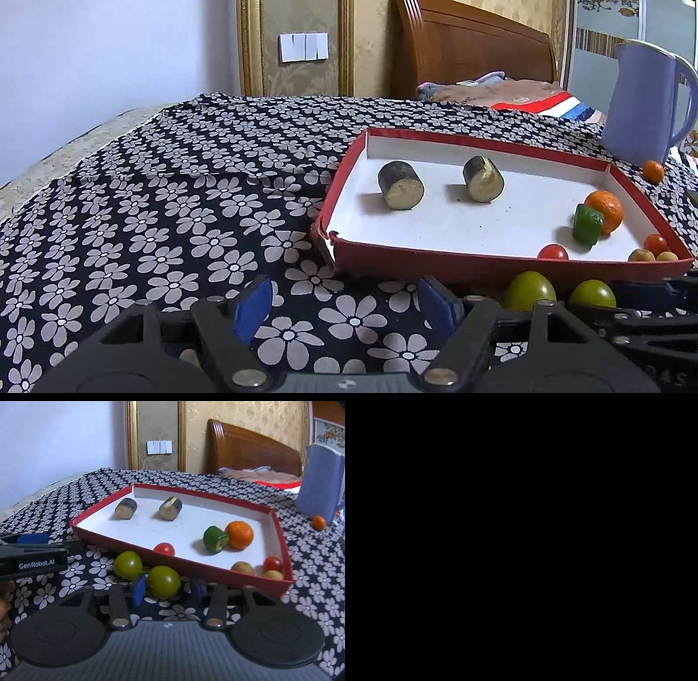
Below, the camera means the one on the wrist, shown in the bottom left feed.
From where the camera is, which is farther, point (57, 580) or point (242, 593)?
point (57, 580)

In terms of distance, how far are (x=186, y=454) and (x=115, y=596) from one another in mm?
1225

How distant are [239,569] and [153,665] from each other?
0.15 meters

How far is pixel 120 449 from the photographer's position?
0.95 meters

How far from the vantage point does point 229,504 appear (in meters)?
0.30

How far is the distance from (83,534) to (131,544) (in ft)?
0.31

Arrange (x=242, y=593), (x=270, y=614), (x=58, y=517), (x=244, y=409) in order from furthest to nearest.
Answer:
(x=244, y=409), (x=58, y=517), (x=242, y=593), (x=270, y=614)

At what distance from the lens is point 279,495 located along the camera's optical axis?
18.57 inches

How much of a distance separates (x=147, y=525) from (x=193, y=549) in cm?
9.9

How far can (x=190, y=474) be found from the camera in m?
0.61

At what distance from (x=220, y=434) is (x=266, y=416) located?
88.7 centimetres

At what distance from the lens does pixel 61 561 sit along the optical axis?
0.14m

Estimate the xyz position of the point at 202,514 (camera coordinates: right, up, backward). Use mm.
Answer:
(67, 44, -306)

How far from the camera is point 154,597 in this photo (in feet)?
0.52

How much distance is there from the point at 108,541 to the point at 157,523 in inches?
4.16

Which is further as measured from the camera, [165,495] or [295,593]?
[165,495]

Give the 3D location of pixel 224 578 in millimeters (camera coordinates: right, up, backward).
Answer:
(60, -44, -159)

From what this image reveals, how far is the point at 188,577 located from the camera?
185 millimetres

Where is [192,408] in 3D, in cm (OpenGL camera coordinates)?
(18.7, 97.3, -91.1)

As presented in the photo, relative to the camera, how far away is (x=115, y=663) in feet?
0.12

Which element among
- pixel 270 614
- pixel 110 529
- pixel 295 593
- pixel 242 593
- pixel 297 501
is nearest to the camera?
pixel 270 614

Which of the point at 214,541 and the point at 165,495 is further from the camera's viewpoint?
the point at 165,495

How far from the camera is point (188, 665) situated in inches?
1.42
